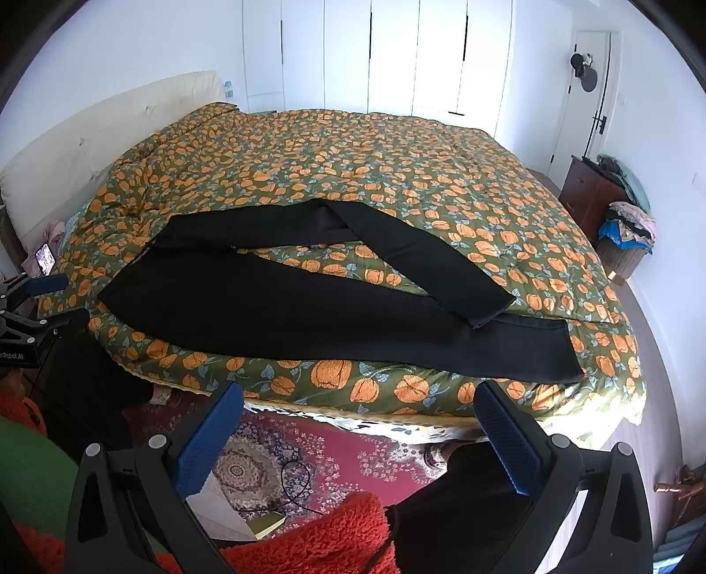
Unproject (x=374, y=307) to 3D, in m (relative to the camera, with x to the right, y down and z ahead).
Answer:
(0.026, 0.005, 0.409)

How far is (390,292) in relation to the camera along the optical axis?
1.431 feet

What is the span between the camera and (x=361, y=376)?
0.32 metres

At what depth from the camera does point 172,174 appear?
817 millimetres

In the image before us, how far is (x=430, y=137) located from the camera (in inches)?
43.68

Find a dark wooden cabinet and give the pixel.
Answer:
[591,194]

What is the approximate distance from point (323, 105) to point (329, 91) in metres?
0.15

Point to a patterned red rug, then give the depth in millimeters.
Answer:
(335, 450), 684 millimeters

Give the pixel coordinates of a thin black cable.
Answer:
(295,481)

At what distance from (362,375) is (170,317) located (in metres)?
0.35

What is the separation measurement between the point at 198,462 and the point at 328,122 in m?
1.66

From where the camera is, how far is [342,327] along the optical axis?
37.5cm

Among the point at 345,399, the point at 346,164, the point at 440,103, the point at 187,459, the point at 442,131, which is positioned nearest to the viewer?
the point at 187,459

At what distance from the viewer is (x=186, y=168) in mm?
869

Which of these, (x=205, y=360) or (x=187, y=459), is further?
(x=205, y=360)

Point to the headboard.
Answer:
[88,128]

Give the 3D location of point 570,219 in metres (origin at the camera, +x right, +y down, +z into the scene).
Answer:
(0.714, -0.284, 0.672)

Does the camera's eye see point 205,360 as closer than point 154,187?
Yes

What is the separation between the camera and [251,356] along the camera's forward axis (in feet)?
1.13

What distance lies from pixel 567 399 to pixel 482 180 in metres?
0.74

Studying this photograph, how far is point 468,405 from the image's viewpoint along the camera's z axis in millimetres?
315
